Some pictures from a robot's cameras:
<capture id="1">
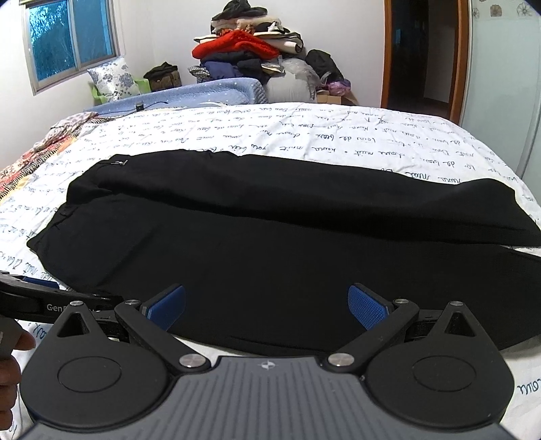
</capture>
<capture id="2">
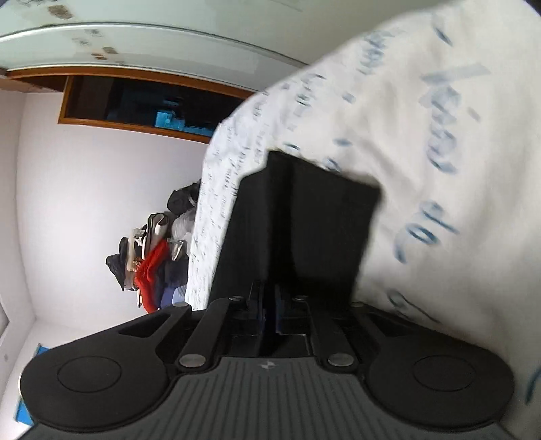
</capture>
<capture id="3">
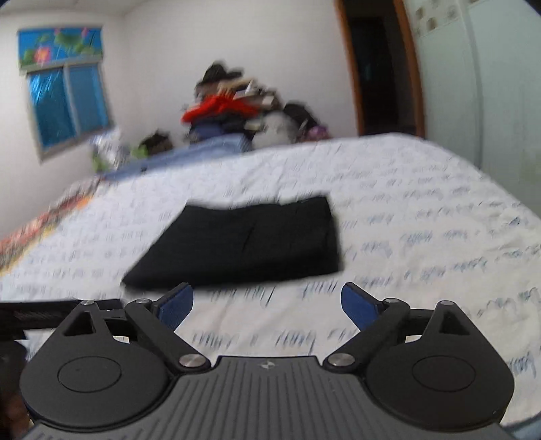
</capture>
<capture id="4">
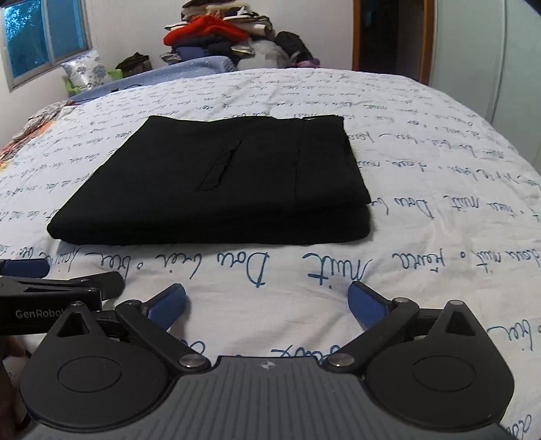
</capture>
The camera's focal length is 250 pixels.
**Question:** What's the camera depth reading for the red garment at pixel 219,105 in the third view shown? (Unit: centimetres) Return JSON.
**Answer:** {"value_cm": 200.2}

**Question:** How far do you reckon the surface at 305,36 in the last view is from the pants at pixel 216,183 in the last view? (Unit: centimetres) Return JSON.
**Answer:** {"value_cm": 258.0}

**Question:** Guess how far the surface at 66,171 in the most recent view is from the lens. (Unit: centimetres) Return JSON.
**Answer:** {"value_cm": 30.9}

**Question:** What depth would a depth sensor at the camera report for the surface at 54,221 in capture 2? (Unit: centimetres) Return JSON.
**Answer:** {"value_cm": 216.8}

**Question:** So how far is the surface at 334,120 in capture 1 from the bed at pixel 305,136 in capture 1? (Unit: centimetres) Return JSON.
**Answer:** {"value_cm": 10.7}

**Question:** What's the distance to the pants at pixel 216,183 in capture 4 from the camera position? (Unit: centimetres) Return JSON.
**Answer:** {"value_cm": 20.0}

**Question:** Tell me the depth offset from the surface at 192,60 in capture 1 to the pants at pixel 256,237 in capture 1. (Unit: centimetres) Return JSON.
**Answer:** {"value_cm": -212.5}

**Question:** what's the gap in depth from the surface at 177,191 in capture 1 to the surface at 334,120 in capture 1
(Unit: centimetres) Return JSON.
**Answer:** {"value_cm": 14.5}

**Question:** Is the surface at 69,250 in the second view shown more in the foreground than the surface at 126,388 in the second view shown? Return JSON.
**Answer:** {"value": false}

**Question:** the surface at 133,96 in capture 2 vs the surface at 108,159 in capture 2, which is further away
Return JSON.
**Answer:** {"value": "surface at 133,96 in capture 2"}

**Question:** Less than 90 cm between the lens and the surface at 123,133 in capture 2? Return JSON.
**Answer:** {"value": false}

